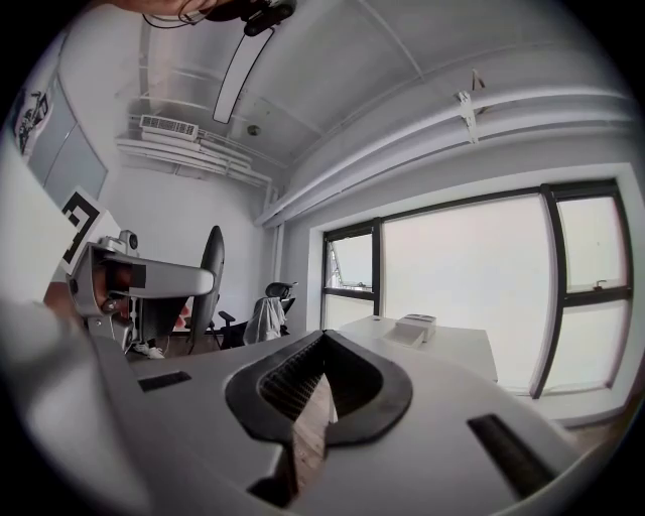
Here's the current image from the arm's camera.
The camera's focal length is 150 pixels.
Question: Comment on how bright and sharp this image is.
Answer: The window is overexposed and the lower left is blurry, but most of the room is reasonably clear.

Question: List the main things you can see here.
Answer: A large window, white pipes, a ceiling light, office chairs, a white table, a black-and-white marker and a grey device with a black-rimmed opening.

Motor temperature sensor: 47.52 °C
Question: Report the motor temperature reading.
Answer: 47.52 °C

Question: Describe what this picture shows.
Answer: A fisheye view of a pale room with a large window on the right, office chairs at the back left, and a grey device with a black-rimmed opening in the foreground.

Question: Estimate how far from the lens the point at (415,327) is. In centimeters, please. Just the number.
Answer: 72

